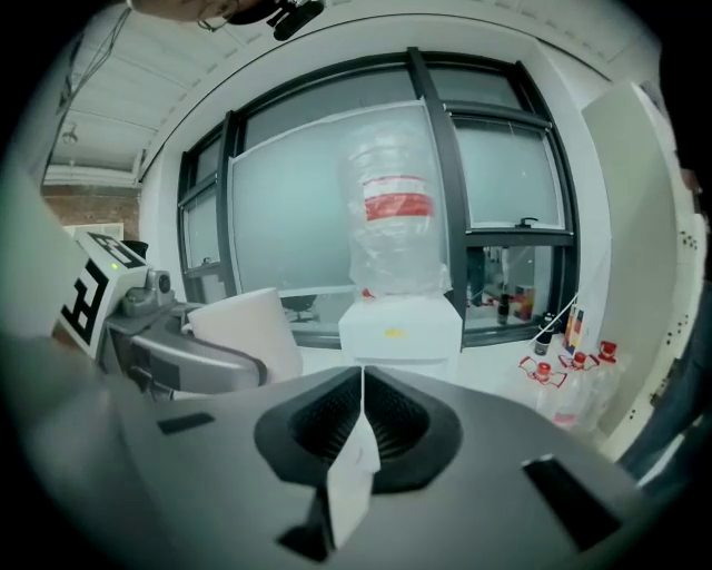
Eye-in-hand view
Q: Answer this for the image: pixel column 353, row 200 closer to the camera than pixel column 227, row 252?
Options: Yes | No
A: Yes
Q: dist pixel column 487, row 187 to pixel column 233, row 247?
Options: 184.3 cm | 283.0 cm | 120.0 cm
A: 184.3 cm
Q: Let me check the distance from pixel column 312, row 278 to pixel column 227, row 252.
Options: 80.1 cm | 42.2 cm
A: 80.1 cm
